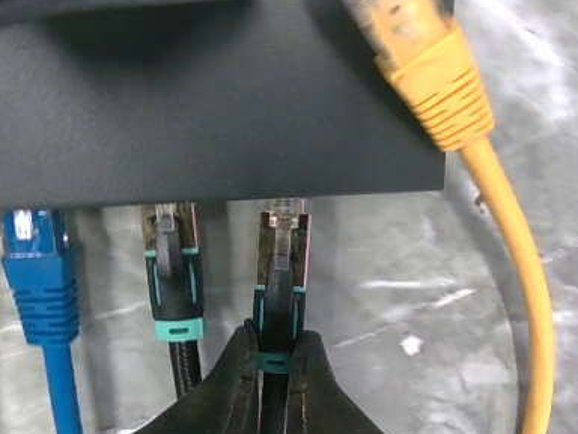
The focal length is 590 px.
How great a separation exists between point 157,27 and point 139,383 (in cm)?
9.4

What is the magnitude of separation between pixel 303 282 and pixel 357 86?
45mm

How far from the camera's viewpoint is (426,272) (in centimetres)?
15.4

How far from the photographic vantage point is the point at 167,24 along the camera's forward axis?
0.11m

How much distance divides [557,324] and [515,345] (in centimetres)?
1.3

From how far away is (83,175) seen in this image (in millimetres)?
113

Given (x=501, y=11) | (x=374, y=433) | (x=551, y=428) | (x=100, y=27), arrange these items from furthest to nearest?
(x=551, y=428) → (x=501, y=11) → (x=100, y=27) → (x=374, y=433)

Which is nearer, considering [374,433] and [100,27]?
[374,433]

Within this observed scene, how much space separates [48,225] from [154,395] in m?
0.06

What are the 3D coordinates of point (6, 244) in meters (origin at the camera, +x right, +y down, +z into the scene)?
(-0.059, 0.006, 0.125)

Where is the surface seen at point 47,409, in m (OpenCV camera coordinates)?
(-0.065, 0.052, 0.157)

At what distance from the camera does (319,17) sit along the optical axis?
0.353ft

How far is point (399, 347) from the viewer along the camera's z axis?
0.16 meters

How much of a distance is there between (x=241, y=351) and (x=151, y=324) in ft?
0.13

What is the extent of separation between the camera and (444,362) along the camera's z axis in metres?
0.16

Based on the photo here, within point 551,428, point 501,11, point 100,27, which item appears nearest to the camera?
point 100,27

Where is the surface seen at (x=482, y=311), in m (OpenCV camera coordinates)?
(0.052, 0.026, 0.158)

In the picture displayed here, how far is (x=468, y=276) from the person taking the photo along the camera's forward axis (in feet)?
0.51

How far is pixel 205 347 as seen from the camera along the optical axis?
0.15 m

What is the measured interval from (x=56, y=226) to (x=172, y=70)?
1.73 inches

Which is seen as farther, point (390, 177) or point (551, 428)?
point (551, 428)

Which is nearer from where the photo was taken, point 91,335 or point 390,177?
point 390,177

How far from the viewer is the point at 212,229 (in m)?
0.15
